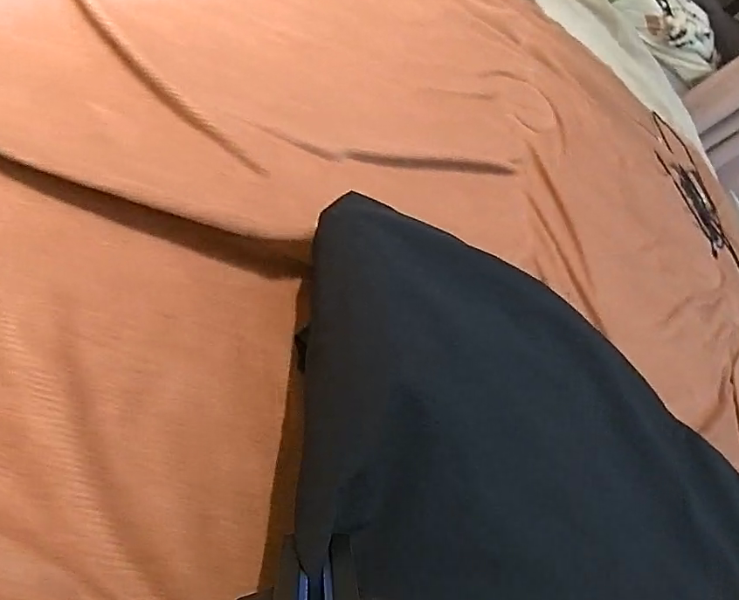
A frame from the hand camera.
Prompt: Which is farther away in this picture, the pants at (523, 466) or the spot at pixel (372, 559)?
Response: pants at (523, 466)

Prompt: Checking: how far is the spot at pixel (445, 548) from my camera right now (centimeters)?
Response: 14.7

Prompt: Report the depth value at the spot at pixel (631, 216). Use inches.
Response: 18.2

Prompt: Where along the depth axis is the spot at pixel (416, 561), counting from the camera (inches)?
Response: 5.5

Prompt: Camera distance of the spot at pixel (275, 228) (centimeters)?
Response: 20.9

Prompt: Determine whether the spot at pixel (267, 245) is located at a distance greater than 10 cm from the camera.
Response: yes

